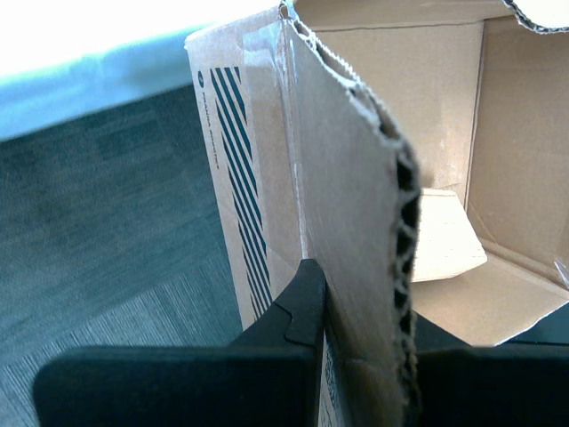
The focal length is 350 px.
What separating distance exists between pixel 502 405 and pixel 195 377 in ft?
0.10

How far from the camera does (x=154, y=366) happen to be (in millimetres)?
34

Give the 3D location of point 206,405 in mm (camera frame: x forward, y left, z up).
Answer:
(36, 9, -19)

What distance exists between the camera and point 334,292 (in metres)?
0.09

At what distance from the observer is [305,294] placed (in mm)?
78

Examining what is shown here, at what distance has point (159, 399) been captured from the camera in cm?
3.6

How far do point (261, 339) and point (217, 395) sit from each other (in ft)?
0.08

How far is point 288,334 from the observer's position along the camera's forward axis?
0.06 meters

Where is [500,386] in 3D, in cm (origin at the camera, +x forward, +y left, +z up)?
(3.5, -2.1, -1.7)

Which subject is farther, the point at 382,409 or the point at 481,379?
the point at 382,409

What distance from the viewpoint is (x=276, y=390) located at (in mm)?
35

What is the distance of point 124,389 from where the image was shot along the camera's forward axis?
0.04 meters

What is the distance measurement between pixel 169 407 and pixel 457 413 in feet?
0.10

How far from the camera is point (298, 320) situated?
66 mm

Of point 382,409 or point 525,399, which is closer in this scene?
point 525,399

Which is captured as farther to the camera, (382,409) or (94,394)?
(382,409)

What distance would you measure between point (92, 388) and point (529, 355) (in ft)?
0.14

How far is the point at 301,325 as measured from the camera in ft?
0.21

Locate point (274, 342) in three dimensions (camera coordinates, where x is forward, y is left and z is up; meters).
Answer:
(0.058, 0.003, -0.021)
